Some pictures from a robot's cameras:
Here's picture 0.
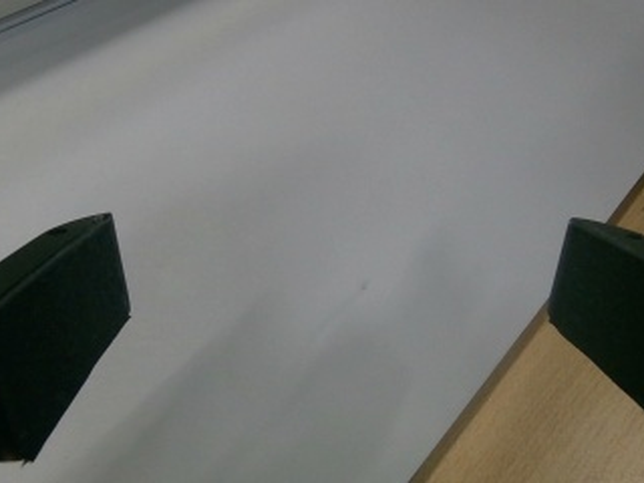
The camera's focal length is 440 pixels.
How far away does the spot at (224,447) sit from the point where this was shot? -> 11.4 cm.
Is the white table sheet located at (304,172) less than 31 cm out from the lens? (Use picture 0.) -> Yep.
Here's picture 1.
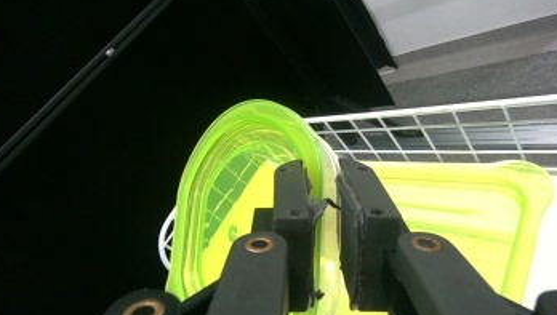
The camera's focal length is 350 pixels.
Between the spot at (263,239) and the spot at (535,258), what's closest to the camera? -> The spot at (263,239).
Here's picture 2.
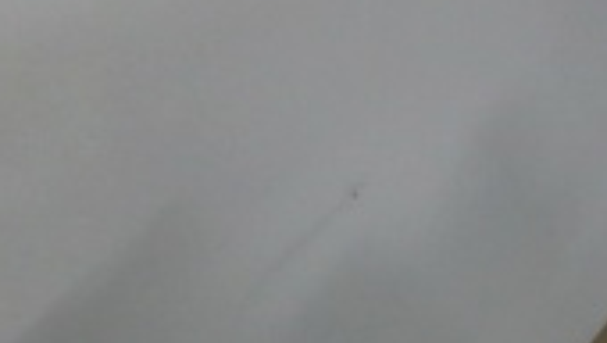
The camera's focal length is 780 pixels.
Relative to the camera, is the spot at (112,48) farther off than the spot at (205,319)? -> Yep.
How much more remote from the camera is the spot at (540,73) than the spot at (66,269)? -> 2.6 cm.
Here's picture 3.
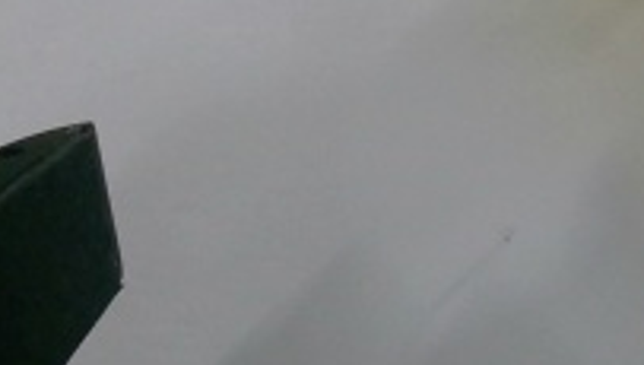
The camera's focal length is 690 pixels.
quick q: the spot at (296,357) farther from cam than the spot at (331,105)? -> Nope.
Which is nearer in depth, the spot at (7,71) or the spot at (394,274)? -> The spot at (394,274).
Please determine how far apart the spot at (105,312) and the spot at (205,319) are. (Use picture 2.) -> 1.6 cm.
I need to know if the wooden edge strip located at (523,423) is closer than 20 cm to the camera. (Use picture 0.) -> Yep.
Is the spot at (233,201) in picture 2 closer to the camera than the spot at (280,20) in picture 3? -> Yep.
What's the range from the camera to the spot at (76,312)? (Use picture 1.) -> 102.7 cm.
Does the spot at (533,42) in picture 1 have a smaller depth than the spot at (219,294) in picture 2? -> Nope.
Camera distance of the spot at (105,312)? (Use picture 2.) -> 12.5 cm.
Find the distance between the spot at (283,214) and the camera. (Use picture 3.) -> 14.5 cm.
